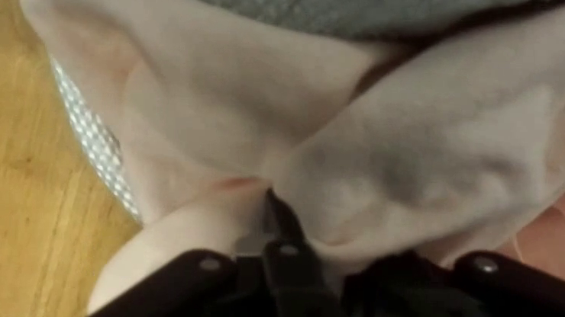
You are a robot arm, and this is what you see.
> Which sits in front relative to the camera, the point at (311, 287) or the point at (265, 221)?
point at (311, 287)
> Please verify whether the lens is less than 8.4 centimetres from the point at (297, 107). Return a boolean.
false
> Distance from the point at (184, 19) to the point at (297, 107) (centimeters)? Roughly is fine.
3
